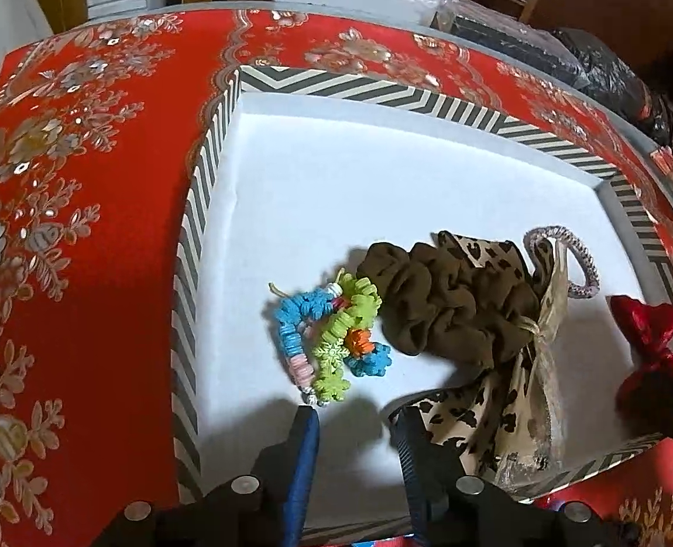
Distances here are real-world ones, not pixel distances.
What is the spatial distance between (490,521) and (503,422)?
69 millimetres

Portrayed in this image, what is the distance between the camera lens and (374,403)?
0.132 meters

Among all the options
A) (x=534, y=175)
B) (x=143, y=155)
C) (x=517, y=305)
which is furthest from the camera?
(x=534, y=175)

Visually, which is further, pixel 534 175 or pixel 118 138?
pixel 534 175

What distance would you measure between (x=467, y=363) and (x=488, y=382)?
1.2cm

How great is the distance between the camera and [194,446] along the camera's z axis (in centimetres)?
10.7

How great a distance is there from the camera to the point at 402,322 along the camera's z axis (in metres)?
0.142

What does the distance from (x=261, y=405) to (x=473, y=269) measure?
0.356ft

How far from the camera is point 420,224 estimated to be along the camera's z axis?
0.615 ft

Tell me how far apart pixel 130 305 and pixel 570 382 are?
220 mm

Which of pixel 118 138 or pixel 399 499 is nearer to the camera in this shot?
pixel 399 499

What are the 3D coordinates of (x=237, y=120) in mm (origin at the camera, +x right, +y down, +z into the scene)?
(-61, -96, 203)

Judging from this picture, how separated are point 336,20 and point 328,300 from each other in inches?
14.20

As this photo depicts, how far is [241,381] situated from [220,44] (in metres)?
0.305

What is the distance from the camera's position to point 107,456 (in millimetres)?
103

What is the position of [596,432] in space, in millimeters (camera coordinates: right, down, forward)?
(142, 82, 144)

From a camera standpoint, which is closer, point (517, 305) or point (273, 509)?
point (273, 509)

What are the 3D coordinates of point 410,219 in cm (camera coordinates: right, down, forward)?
(3.9, -2.9, 18.8)

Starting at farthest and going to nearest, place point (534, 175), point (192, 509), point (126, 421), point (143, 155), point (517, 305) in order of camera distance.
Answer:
point (534, 175) > point (143, 155) > point (517, 305) > point (126, 421) > point (192, 509)

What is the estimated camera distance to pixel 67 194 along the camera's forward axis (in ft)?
0.528

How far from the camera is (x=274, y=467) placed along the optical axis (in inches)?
3.21

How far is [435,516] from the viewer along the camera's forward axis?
0.063 meters

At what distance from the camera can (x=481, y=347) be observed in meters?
0.132
